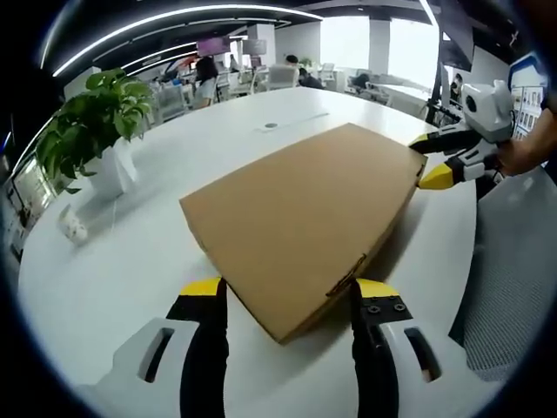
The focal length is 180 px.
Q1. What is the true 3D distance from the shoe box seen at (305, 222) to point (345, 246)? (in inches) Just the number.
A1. 1.4

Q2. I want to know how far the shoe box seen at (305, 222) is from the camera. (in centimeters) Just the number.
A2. 14.1

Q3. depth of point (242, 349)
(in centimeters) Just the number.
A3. 13.8

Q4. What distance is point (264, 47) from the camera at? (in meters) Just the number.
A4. 2.807

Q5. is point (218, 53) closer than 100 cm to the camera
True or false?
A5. False.

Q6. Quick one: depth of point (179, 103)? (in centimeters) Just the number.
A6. 219.6

